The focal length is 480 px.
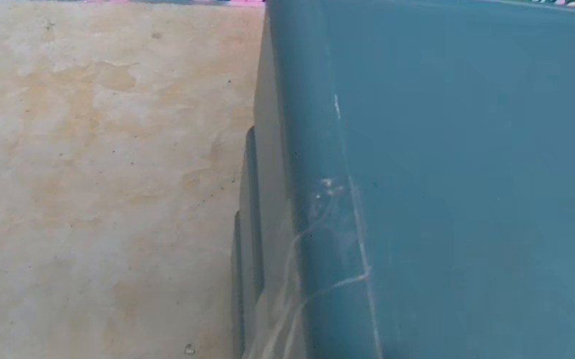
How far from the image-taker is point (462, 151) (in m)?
0.14

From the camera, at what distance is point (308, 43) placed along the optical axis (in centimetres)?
13.3

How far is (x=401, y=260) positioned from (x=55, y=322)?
0.832 ft

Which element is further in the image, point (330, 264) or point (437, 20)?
point (437, 20)

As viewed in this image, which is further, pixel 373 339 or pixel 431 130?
pixel 431 130

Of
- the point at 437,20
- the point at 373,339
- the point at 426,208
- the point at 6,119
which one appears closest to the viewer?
the point at 373,339

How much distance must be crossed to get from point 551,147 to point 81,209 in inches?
11.51

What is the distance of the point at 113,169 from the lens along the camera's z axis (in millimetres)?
359

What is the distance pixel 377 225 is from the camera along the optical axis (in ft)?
0.39

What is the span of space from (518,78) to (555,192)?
0.04 metres

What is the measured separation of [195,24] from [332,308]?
15.27 inches

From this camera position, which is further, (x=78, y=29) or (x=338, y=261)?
(x=78, y=29)

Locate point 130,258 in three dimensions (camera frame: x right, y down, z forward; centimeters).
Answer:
(-9.4, 4.5, 33.0)

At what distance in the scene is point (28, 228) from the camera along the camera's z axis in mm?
332

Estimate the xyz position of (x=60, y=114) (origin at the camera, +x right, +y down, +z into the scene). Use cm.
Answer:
(-15.5, -4.5, 37.5)

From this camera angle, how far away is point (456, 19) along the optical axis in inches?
6.33

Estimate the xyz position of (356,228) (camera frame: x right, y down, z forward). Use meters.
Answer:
(0.015, 0.010, 0.105)

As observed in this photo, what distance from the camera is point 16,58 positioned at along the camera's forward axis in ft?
1.29

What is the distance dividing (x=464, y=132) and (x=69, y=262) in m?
0.27

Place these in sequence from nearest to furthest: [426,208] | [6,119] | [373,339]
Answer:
[373,339] → [426,208] → [6,119]

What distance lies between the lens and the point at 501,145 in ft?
0.45

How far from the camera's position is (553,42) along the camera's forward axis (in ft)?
0.55

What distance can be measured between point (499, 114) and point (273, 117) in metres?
0.07
